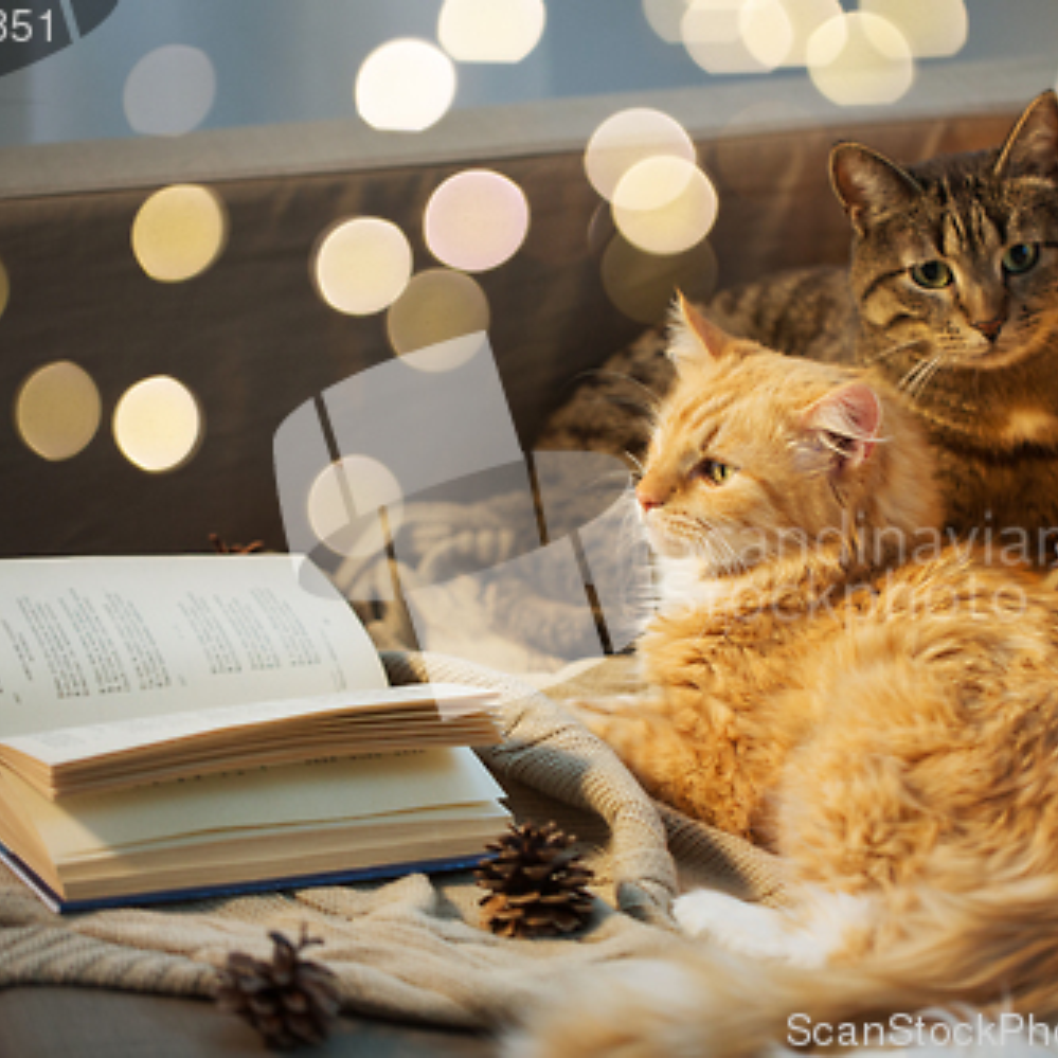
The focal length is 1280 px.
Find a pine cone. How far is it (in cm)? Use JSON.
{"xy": [281, 992], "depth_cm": 46.0}
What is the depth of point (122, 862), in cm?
52.8
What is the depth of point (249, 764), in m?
0.563
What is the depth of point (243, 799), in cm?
56.3
